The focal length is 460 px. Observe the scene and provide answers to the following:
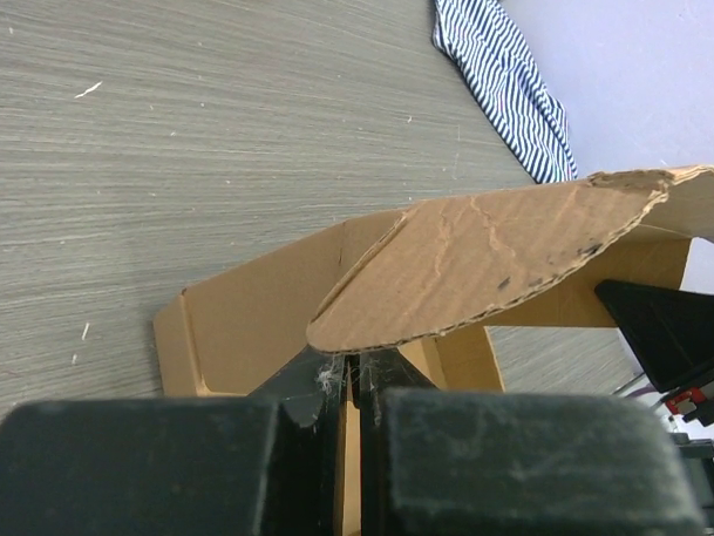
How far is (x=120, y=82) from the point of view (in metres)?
0.34

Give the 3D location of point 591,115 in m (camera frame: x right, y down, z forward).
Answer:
(0.393, -0.256, 0.765)

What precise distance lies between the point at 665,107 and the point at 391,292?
78.2 centimetres

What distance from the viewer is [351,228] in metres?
0.16

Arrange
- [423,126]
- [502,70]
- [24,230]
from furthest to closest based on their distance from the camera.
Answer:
[502,70] > [423,126] > [24,230]

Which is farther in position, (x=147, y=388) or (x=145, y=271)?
(x=145, y=271)

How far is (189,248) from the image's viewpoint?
0.33 m

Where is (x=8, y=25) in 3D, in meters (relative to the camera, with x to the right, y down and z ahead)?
(-0.233, -0.163, 0.303)

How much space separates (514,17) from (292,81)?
0.60 m

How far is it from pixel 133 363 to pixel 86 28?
0.25 meters

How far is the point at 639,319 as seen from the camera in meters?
0.28

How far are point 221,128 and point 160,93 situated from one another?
5.2cm

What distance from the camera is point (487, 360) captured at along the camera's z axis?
15.65 inches

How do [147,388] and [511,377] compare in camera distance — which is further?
[511,377]

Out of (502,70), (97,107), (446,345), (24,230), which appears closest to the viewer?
(24,230)

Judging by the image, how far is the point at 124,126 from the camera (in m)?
0.33

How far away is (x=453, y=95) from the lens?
2.063 ft

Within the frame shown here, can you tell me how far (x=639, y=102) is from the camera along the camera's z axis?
2.328ft

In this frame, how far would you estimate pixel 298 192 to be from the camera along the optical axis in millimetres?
408

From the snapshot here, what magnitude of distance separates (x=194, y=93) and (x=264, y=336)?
25.6 centimetres

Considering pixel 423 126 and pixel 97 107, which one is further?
pixel 423 126

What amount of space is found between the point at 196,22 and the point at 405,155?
24.6 cm

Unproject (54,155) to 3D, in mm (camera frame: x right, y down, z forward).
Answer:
(-197, -73, 295)
